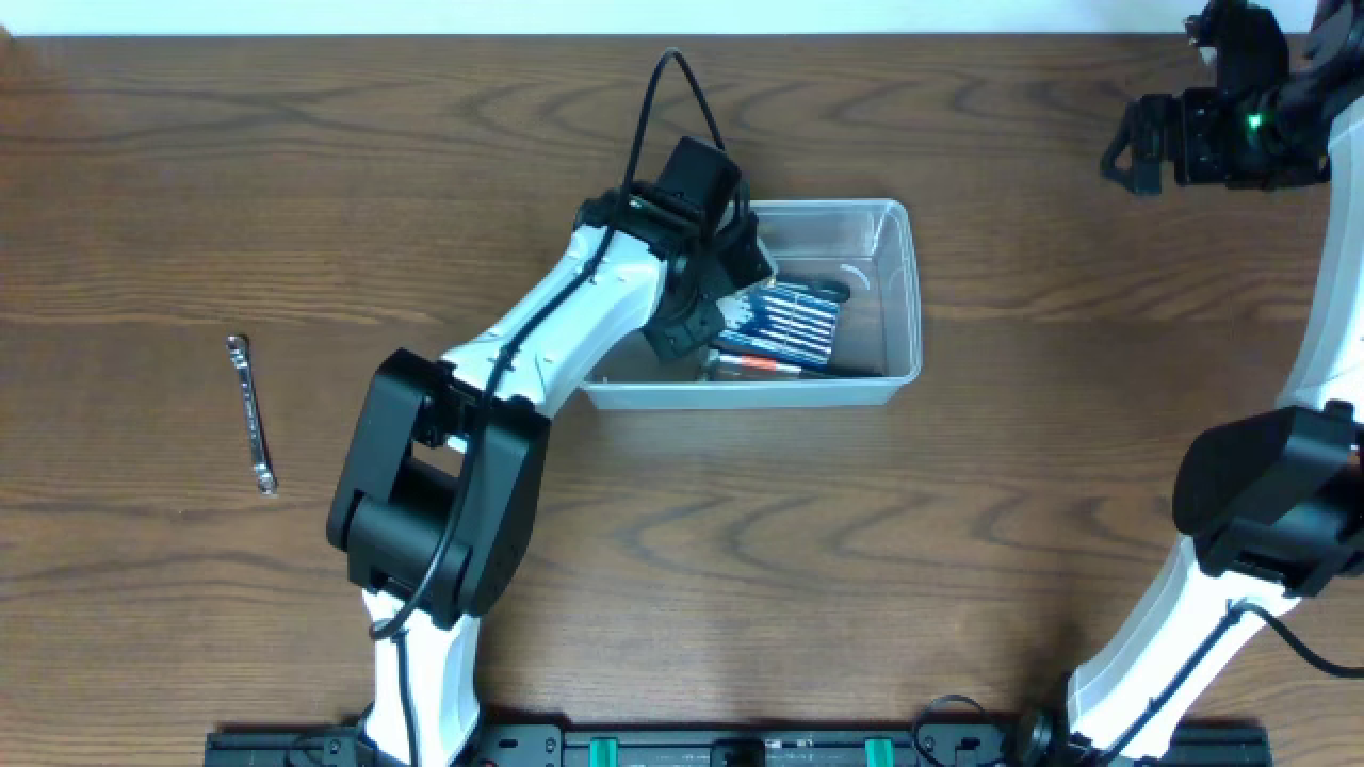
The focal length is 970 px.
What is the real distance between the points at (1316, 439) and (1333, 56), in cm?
21.3
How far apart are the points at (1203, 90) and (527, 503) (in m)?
0.532
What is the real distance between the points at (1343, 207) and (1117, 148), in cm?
23.8
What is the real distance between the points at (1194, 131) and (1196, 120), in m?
0.008
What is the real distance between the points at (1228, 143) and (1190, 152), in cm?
2.3
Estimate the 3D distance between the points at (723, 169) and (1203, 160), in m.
0.332
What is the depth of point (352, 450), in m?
0.502
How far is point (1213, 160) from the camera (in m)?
0.665
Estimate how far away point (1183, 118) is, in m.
0.662
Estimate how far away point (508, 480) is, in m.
0.482
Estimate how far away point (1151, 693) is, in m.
0.620
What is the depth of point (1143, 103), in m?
0.680
